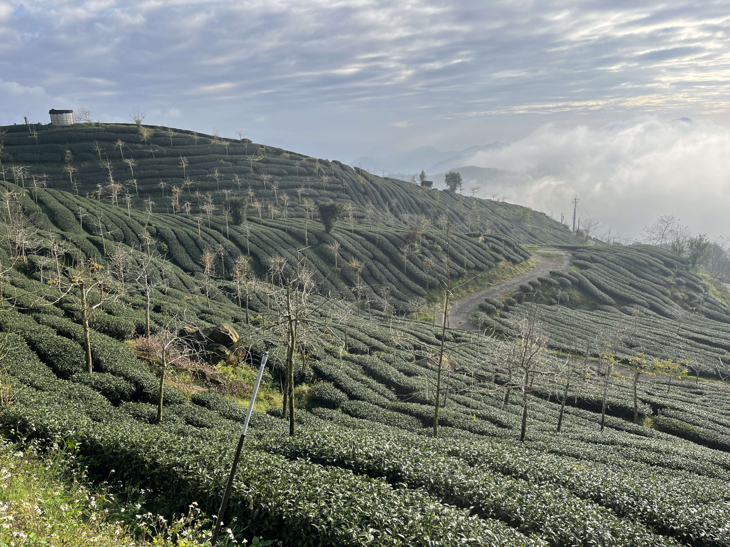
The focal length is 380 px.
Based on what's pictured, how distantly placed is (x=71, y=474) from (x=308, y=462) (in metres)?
7.24

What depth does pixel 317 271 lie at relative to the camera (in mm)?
72250

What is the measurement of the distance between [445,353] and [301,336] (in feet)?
78.4

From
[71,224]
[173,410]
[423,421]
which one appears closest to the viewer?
[173,410]

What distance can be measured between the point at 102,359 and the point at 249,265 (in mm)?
45050

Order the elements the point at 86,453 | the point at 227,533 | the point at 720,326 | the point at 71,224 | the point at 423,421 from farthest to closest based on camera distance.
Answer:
the point at 720,326 → the point at 71,224 → the point at 423,421 → the point at 86,453 → the point at 227,533

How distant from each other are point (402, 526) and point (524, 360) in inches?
641

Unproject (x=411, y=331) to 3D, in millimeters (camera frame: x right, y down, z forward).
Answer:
(6576, 8223, 53531)

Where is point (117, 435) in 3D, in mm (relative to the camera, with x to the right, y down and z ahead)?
(-8313, 5443, 12672)

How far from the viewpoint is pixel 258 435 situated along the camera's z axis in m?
18.6

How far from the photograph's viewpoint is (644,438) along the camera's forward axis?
30.2 m

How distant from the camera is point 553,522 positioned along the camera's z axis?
11.3 meters

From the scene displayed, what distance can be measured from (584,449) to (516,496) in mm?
14456

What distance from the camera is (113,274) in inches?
1929

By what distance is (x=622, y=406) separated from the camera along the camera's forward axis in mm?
38969

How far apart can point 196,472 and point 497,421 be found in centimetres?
2656

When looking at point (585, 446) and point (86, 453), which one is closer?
point (86, 453)

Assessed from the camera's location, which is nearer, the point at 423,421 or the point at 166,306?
the point at 423,421

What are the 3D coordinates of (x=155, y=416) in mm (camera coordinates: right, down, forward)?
(-11831, 8073, 21297)

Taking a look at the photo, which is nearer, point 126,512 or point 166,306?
point 126,512

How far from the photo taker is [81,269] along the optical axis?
115 ft

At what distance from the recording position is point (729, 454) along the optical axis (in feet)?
92.3

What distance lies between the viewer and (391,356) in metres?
43.0
